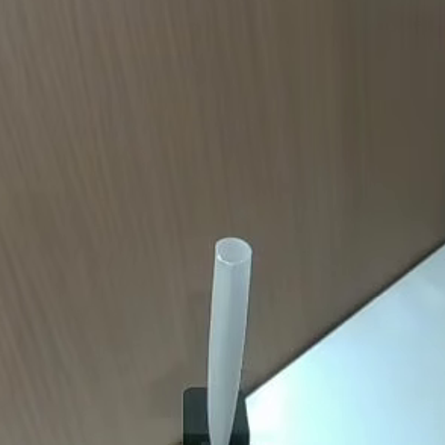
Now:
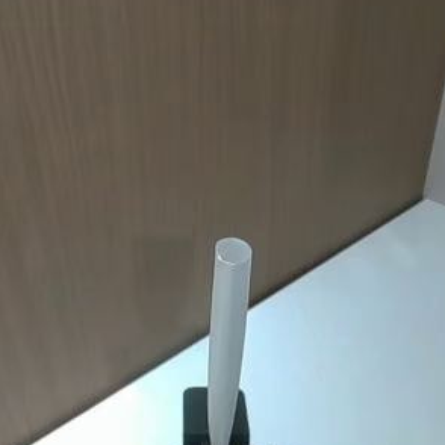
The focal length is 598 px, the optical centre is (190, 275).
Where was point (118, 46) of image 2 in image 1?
[152, 153]
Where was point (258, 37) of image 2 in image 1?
[270, 125]
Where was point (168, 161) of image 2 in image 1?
[203, 240]
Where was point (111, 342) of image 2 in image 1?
[168, 402]
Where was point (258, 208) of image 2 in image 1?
[288, 268]
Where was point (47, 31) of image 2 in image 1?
[94, 152]
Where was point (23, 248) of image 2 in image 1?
[87, 329]
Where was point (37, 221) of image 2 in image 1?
[96, 305]
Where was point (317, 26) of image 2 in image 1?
[322, 106]
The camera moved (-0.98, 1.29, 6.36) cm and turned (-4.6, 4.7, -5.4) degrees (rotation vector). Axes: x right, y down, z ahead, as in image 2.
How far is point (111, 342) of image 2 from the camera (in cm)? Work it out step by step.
Same point in image 1: (168, 402)
Lens distortion: small
Without the rotation = (168, 402) rotated by (4.6, -4.7, 5.4) degrees = (110, 348)
Disparity in y = 348 - 342 = 6 px, too small to triangulate
Depth by eye ≈ 48.8 cm
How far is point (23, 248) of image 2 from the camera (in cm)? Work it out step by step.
Same point in image 1: (87, 329)
Lens distortion: small
Without the rotation = (87, 329) rotated by (4.6, -4.7, 5.4) degrees = (34, 269)
Disparity in y = 269 - 248 = 21 px
Pixels from centre = 269 - 275 = -6 px
Depth = (focal length * move down - pixels from centre * move ahead) / disparity = (598 * 1.29 - (-6) * 6.36) / 21 = (771.42 - (-38.16)) / 21 = 809.58 / 21 = 38.6 cm
